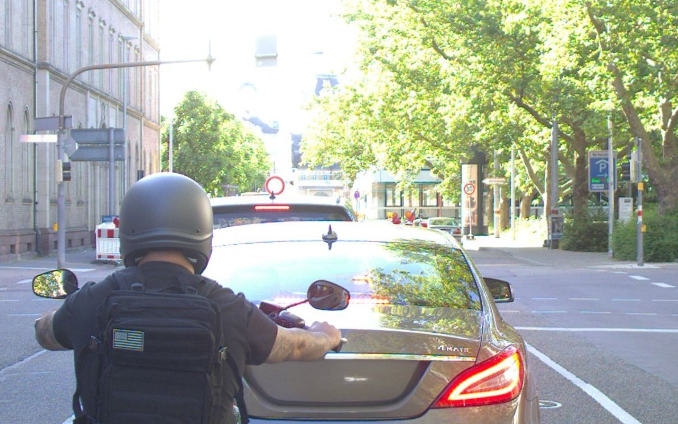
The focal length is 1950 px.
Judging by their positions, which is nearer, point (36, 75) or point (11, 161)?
point (11, 161)

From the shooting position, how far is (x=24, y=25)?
56503 mm

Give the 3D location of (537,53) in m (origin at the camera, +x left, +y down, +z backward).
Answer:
(-7.30, -5.77, -71.53)

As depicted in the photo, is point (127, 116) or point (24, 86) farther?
point (127, 116)

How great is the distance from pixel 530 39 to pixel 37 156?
20008mm

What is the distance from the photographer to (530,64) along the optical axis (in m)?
69.8

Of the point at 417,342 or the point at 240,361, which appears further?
the point at 417,342

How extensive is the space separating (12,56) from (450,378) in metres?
46.8

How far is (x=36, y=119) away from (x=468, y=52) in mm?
20174

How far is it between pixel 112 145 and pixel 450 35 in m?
16.5

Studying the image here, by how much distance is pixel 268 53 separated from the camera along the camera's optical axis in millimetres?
51956

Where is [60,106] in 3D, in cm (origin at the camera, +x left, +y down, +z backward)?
(867, -327, -6077)

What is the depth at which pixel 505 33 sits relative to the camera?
228 feet

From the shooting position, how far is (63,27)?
6082 centimetres

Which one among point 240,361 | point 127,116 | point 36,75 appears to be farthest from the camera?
point 127,116

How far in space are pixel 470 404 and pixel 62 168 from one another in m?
53.7

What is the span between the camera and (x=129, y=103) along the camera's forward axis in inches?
3095

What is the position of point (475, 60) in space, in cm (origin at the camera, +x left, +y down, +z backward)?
(-504, -559, -7210)

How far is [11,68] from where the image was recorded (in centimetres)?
5339

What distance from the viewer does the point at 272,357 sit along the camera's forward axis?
522 centimetres

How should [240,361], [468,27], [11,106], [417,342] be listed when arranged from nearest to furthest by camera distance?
[240,361] < [417,342] < [11,106] < [468,27]

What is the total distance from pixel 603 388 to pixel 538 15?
45003 millimetres

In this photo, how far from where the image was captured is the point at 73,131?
6352 cm
